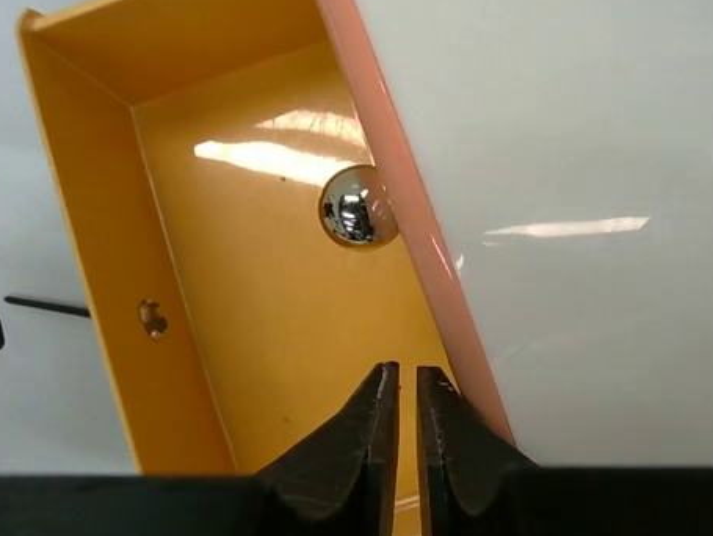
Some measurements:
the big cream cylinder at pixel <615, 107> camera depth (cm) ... 11.2
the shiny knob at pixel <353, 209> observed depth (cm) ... 15.8
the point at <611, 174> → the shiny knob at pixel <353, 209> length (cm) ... 6.7
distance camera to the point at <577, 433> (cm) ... 11.8
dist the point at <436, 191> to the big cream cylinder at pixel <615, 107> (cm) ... 3.7
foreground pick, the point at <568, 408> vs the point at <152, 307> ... point at <568, 408>
